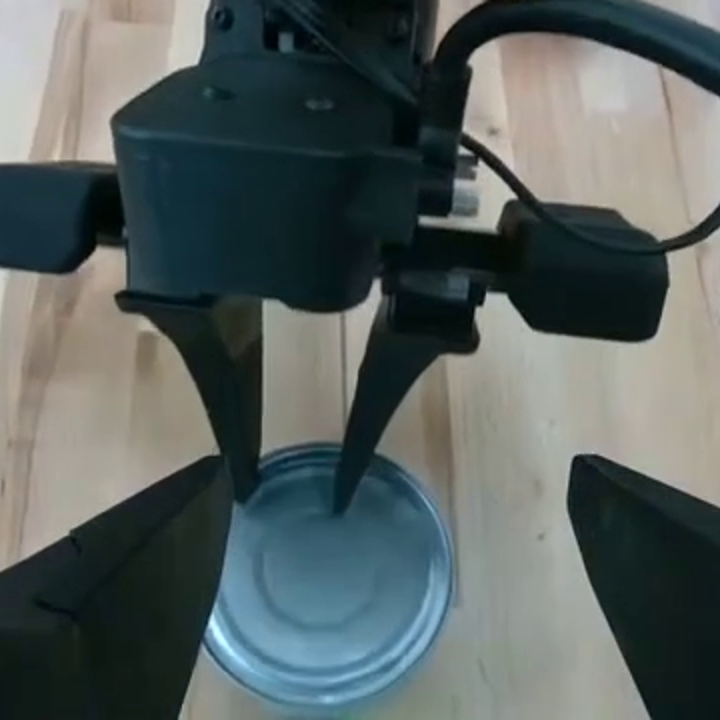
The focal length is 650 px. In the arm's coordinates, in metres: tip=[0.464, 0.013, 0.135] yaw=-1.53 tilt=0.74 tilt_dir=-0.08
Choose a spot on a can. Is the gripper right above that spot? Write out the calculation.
Can: pixel (325, 589)
Spot straight below the gripper: (339, 554)
Offset right in the image ≈ -0.004 m
Offset up in the image ≈ -0.011 m
Image right, in the arm's axes = (cos(yaw), sin(yaw)) = (cos(-1.53), sin(-1.53)) = (0.041, -0.999)
Image up, in the arm's axes = (-sin(yaw), cos(yaw)) = (0.999, 0.041)
Move = offset right · image right + offset up · image up = -0.004 · (0.041, -0.999) + (-0.011) · (0.999, 0.041) = (-0.011, 0.004) m
New position = tip + move = (0.464, 0.013) + (-0.011, 0.004) = (0.453, 0.017) m
Distance to move = √((-0.011)² + 0.004²) = 0.012 m
Lined up (within 0.02 m)? 0.012 < 0.02, so yes
